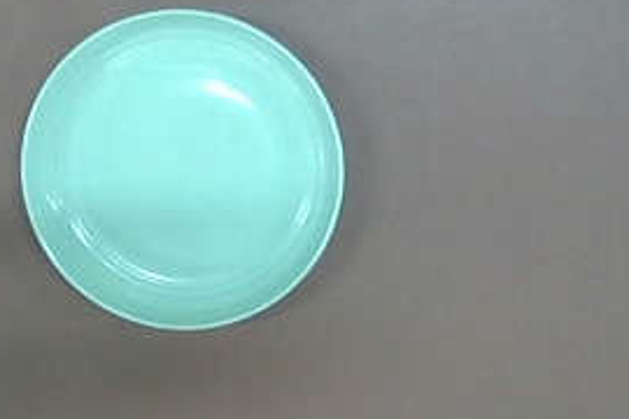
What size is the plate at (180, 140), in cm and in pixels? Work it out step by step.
Real span ≈ 19.8 cm
Edges: (22, 169), (343, 169)
Apparent span = 343 - 22 = 321 px
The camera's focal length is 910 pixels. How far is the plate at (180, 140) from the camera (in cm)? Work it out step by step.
Distance = focal length · real span / apparent span = 910 · 19.8 / 321 = 56.1 cm
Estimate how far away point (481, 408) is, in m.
0.611
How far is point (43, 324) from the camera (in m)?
0.596
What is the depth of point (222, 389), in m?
0.605
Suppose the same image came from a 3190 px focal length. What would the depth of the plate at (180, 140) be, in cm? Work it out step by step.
Distance = focal length · real span / apparent span = 3190 · 19.8 / 321 = 196.8 cm
